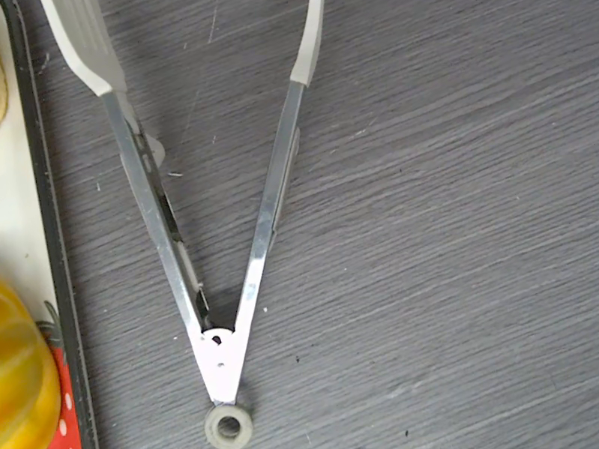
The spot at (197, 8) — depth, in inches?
11
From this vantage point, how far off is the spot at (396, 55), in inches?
11
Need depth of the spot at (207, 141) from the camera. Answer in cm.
27
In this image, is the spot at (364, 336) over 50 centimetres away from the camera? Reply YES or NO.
NO
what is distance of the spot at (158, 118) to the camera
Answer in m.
0.27
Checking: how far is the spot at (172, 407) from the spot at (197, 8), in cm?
20
